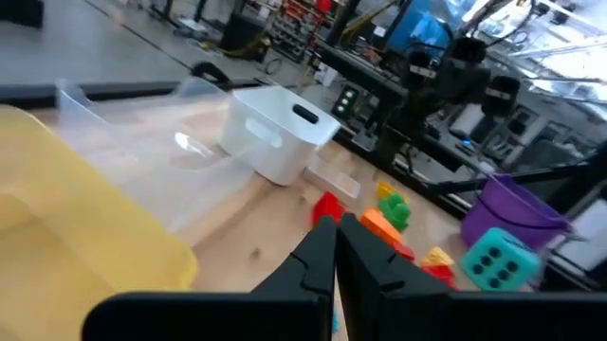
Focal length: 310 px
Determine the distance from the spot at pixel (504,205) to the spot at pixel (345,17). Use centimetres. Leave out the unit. 96
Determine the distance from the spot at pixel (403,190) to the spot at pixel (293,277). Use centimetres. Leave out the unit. 67
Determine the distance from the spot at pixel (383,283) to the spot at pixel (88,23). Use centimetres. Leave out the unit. 415
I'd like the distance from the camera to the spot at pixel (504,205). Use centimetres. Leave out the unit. 53
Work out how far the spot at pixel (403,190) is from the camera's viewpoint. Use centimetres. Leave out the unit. 70
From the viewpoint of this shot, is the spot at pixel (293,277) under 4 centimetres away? No.
